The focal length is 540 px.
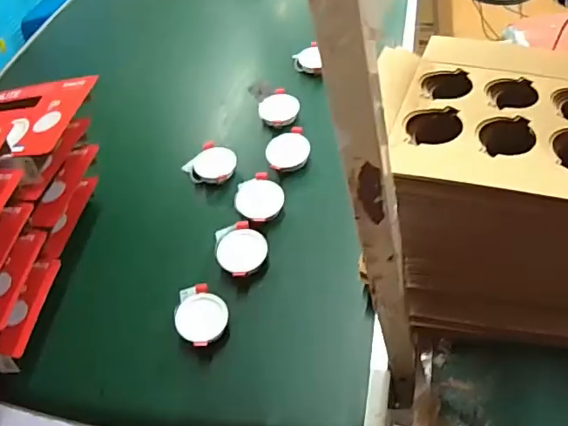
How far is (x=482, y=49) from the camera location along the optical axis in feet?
2.06

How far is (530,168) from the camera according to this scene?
1.525ft

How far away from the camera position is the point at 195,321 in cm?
70.4

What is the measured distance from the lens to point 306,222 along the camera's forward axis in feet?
2.69

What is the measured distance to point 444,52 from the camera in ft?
2.05

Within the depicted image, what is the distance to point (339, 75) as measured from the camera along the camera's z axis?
0.32 m

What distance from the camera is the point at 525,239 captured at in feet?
1.57

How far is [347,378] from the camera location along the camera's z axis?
24.43 inches

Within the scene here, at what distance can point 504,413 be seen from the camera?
0.56 metres
